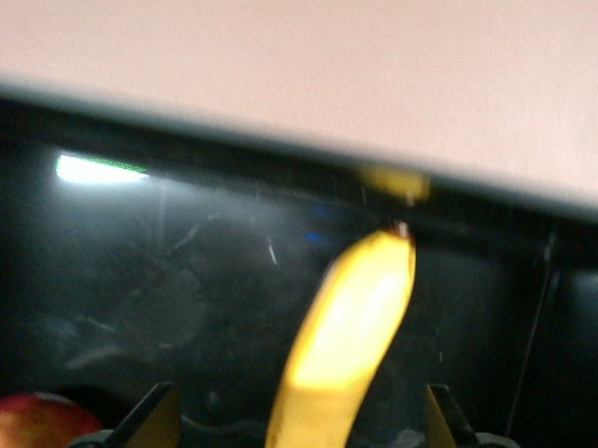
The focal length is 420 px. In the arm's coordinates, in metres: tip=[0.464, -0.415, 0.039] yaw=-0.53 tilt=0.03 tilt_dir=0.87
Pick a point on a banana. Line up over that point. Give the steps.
Banana: at (352, 320)
Going straight down, the gripper lands at: (303, 405)
Error right in the picture ≈ 0.021 m
Error up in the picture ≈ 0.034 m
Picture right, in the arm's axes = (cos(yaw), sin(yaw)) = (cos(-0.53), sin(-0.53)) = (0.863, -0.506)
Picture up, in the arm's axes = (-sin(yaw), cos(yaw)) = (0.506, 0.863)
Move = error right × picture right + error up × picture up = 0.021 × (0.863, -0.506) + 0.034 × (0.506, 0.863) = (0.035, 0.019) m
Target = tip + move = (0.464, -0.415) + (0.035, 0.019) = (0.499, -0.396) m
Distance to move = √(0.035² + 0.019²) = 0.040 m
Lined up before moving (within 0.02 m)? 0.040 ≥ 0.02, so no
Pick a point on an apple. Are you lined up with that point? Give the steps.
Apple: at (27, 428)
Going straight down, the gripper lands at: (303, 405)
Error right in the picture ≈ -0.112 m
Error up in the picture ≈ -0.008 m
Picture right, in the arm's axes = (cos(yaw), sin(yaw)) = (cos(-0.53), sin(-0.53)) = (0.863, -0.506)
Picture up, in the arm's axes = (-sin(yaw), cos(yaw)) = (0.506, 0.863)
Move = error right × picture right + error up × picture up = -0.112 × (0.863, -0.506) + (-0.008) × (0.506, 0.863) = (-0.101, 0.050) m
Target = tip + move = (0.464, -0.415) + (-0.101, 0.050) = (0.363, -0.365) m
Distance to move = √((-0.101)² + 0.050²) = 0.113 m
Lined up (within 0.02 m)? 0.113 ≥ 0.02, so no
